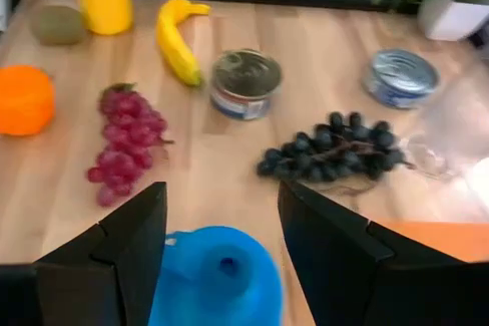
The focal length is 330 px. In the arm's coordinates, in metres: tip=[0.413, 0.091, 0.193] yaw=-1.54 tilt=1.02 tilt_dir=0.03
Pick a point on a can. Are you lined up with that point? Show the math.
Can: pixel (246, 71)
Where the gripper would land if it went straight down: (224, 232)
Offset right in the picture ≈ 0.045 m
Offset up in the picture ≈ 0.253 m
Picture right, in the arm's axes = (cos(yaw), sin(yaw)) = (cos(-1.54), sin(-1.54)) = (0.031, -1.000)
Picture up, in the arm's axes = (-sin(yaw), cos(yaw)) = (1.000, 0.031)
Move = offset right · picture right + offset up · picture up = 0.045 · (0.031, -1.000) + 0.253 · (1.000, 0.031) = (0.254, -0.037) m
Target = tip + move = (0.413, 0.091) + (0.254, -0.037) = (0.667, 0.054) m
Distance to move = √(0.254² + (-0.037)²) = 0.257 m
Lined up (within 0.02 m)? 0.257 ≥ 0.02, so no
